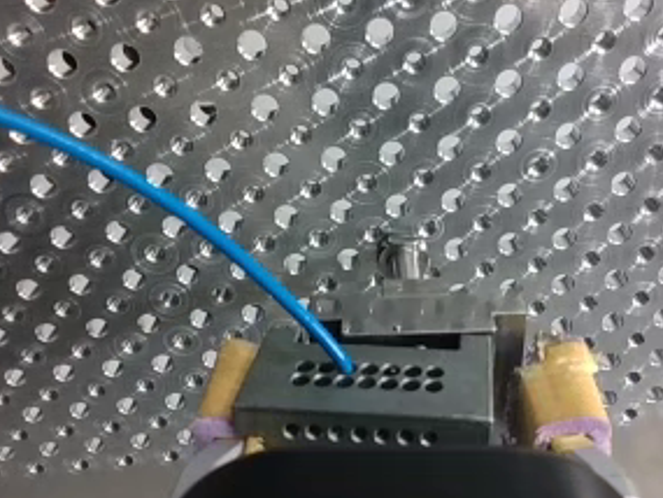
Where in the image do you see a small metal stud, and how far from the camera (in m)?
[401, 254], 0.250 m

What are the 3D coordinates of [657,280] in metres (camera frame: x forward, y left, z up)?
(0.258, -0.124, -0.012)

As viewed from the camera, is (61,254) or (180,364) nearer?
(61,254)

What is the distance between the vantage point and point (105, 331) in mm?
281

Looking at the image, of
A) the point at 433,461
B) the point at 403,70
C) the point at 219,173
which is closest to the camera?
the point at 433,461

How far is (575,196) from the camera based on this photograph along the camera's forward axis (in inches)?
9.56

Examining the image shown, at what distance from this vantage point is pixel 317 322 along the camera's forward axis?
117 mm

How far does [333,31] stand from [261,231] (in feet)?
0.248

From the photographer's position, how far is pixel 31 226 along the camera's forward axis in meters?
0.260

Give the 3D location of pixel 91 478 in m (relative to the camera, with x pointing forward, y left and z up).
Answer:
(0.321, 0.106, -0.102)

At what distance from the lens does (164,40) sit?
226 mm

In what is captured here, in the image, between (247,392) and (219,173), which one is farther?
(219,173)

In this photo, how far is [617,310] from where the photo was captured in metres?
0.265

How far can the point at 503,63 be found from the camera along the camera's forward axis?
0.729ft

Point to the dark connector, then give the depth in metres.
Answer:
(378,389), 0.111 metres

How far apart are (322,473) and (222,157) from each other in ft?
0.578

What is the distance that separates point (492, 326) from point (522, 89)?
0.129 meters

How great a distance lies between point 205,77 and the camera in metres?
0.230

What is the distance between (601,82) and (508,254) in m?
0.069
